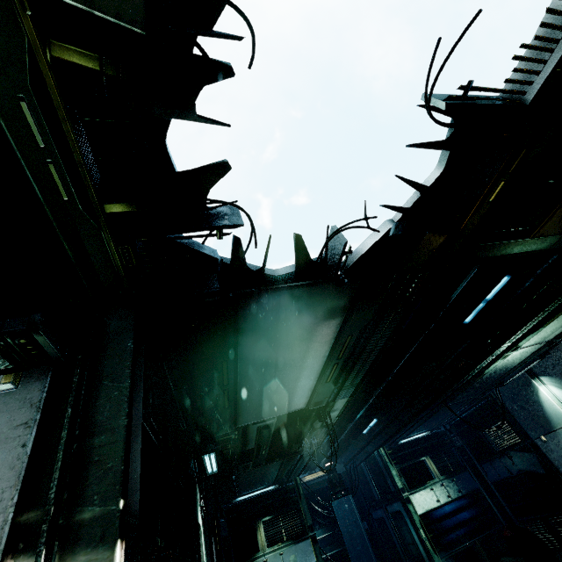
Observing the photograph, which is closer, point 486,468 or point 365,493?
point 486,468

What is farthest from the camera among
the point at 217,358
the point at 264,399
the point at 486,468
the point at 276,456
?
the point at 486,468

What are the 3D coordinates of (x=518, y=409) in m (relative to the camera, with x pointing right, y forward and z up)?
(8.06, 9.53, -4.36)

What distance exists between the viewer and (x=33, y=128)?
53.8 inches

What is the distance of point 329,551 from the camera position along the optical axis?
11867 mm

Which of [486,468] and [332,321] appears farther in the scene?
[486,468]

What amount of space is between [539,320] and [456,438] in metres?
8.50

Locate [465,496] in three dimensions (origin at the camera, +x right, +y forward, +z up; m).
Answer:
(7.24, 11.00, -8.44)

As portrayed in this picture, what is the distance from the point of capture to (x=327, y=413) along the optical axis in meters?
5.95

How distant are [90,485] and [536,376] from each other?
1189 centimetres

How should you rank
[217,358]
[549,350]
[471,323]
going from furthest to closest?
[549,350] → [471,323] → [217,358]

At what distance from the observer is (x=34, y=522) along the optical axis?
130 centimetres

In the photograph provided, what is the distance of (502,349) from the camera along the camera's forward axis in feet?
22.1

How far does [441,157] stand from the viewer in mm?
2525

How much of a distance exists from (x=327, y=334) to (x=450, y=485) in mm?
11970

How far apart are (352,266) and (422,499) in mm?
12164

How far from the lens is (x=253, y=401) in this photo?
15.0ft

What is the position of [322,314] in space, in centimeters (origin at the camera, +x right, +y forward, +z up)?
(50, 338, -41)

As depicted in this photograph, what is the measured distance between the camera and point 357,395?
755cm

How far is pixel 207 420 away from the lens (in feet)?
15.4

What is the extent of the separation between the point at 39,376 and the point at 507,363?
10391 millimetres

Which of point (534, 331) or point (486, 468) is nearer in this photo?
point (534, 331)

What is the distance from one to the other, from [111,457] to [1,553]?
1.56 ft
